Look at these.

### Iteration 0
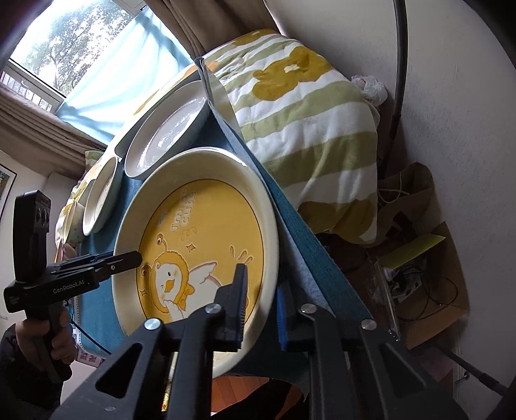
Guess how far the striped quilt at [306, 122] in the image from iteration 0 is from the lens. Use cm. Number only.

39.2

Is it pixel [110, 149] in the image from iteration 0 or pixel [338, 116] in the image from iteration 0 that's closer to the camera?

pixel [338, 116] in the image from iteration 0


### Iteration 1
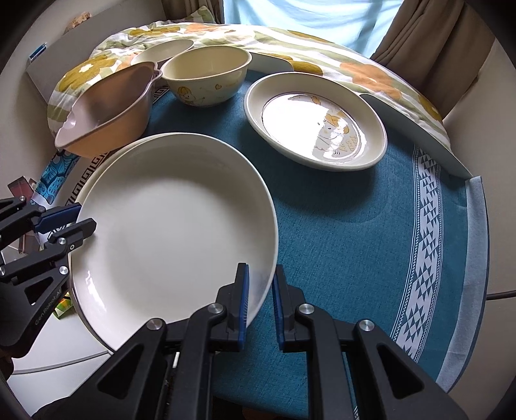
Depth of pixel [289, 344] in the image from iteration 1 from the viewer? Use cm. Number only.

6.4

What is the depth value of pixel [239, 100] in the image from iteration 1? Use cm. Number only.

22.5

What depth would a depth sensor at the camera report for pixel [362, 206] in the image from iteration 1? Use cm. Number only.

18.3

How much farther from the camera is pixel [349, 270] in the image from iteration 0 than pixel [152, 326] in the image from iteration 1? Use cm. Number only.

64.8

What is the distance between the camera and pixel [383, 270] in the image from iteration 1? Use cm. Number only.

16.1

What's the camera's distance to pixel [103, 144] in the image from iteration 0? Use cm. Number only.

126.6

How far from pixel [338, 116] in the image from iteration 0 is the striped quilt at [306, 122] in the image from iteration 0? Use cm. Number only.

7.4

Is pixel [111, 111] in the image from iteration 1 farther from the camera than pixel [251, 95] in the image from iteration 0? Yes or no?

no

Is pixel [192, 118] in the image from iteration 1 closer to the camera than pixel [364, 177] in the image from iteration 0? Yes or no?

yes

